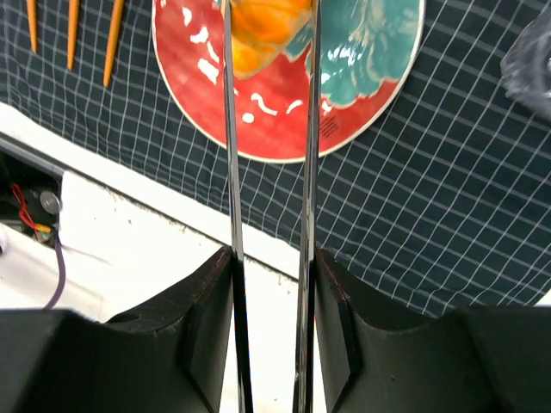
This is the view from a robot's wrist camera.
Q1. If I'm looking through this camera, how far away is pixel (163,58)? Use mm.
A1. Looks like 297 mm.

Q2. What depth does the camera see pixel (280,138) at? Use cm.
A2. About 30 cm.

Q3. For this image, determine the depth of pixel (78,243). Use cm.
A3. Depth: 44 cm.

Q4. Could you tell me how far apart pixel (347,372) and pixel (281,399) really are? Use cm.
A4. My estimate is 40 cm.

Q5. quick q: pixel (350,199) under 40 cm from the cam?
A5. yes

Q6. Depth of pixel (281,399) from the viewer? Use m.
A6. Its depth is about 0.42 m.

